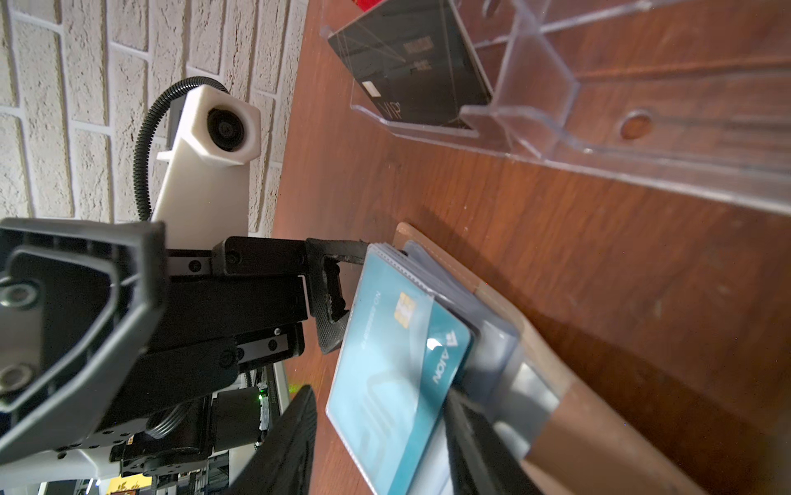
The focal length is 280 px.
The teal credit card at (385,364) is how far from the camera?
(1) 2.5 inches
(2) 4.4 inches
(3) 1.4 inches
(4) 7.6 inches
2
